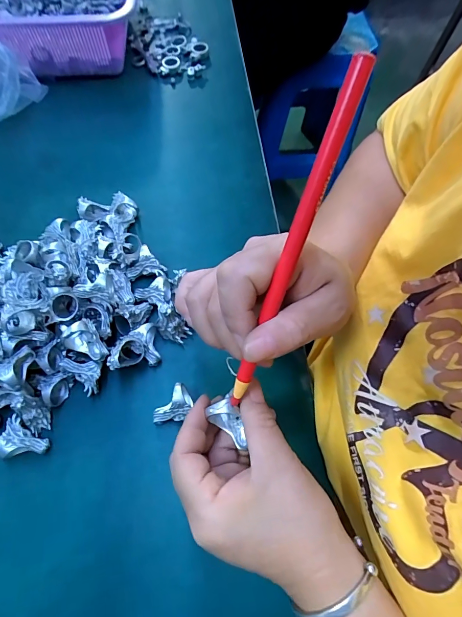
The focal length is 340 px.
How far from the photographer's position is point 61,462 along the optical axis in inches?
9.95

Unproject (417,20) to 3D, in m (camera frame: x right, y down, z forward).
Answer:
(0.703, -1.097, 1.486)

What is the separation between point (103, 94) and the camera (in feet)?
1.558

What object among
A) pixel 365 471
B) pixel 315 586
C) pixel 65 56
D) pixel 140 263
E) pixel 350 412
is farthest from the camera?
pixel 65 56

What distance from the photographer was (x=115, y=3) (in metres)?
0.499

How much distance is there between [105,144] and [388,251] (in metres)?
0.378

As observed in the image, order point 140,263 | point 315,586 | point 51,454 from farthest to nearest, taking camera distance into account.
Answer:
point 140,263
point 51,454
point 315,586

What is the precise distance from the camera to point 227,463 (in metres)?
0.209

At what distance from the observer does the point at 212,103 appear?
1.539 feet

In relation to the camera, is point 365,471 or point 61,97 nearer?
point 365,471

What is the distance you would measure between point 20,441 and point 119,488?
0.088 m

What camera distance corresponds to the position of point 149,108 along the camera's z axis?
452mm

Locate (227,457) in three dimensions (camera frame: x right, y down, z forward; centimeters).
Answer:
(-0.4, 9.8, 21.2)

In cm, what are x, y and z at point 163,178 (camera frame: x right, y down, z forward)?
(-8.5, -15.2, 41.3)

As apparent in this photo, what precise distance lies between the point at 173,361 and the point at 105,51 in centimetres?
41.5

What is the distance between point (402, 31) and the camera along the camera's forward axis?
1475 mm

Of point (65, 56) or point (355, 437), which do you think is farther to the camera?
point (65, 56)

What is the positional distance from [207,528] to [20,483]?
7.14 inches

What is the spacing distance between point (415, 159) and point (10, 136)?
0.465 meters

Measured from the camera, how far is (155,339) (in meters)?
0.314

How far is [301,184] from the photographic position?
3.970ft

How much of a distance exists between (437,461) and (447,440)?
0.012 metres

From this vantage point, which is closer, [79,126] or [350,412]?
[350,412]
